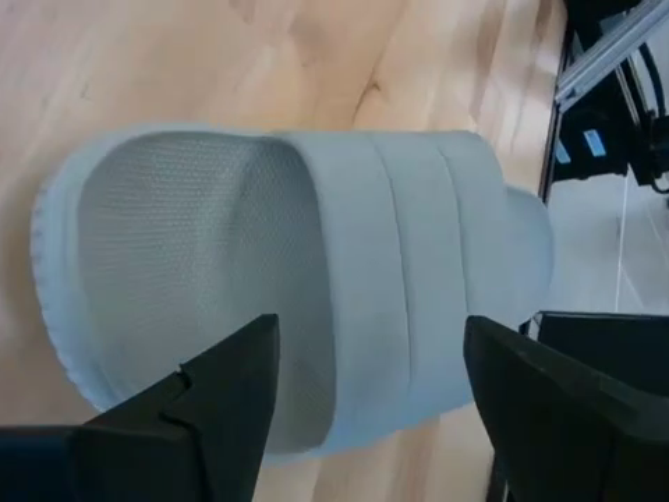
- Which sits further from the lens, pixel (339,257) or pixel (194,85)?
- My answer is pixel (194,85).
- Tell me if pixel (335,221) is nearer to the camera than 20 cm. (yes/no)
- Yes.
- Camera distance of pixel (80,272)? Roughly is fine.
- 11 cm, roughly.
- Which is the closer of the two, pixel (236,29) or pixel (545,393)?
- Pixel (545,393) is the nearer one.
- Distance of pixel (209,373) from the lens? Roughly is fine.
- That's 7 cm.
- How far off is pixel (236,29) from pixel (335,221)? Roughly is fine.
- ~8 cm
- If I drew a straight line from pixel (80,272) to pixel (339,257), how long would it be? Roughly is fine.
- Around 6 cm, point to point.
